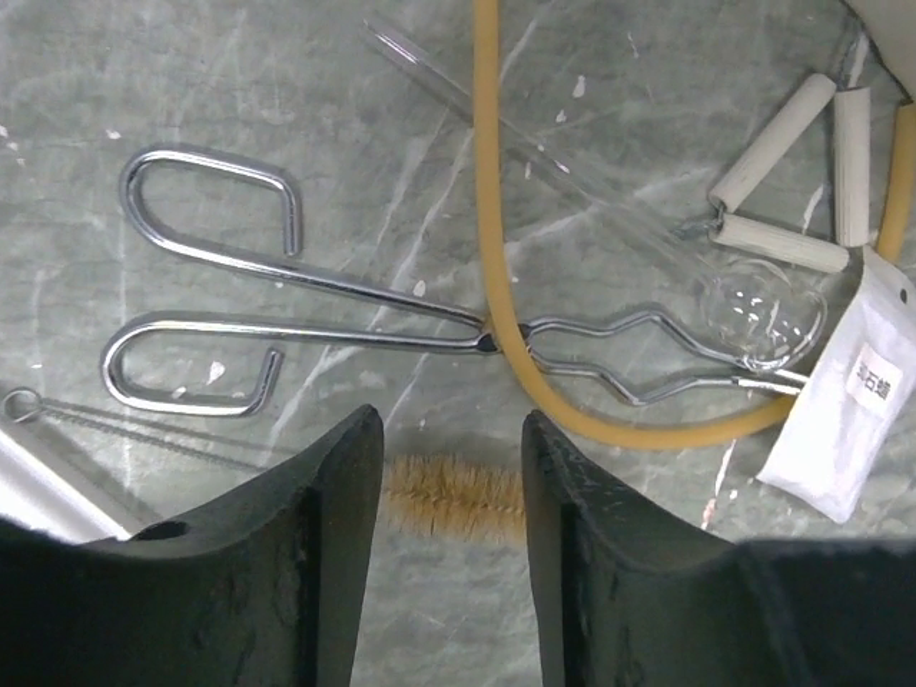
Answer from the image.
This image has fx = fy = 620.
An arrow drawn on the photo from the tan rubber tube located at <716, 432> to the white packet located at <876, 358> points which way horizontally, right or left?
right
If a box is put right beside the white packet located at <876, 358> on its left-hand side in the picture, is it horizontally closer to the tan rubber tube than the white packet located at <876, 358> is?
yes
